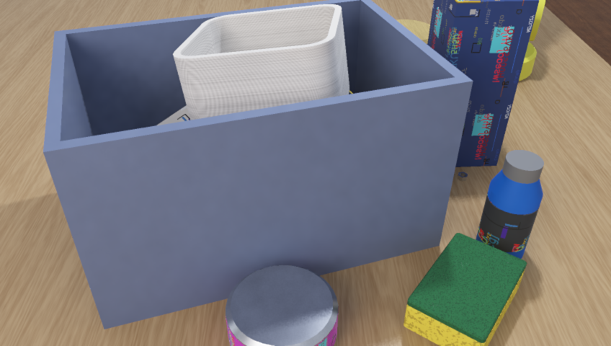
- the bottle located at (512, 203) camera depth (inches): 17.7
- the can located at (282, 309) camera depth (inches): 15.9
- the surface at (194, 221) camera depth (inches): 15.7
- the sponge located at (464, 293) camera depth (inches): 16.5
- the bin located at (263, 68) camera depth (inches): 15.8
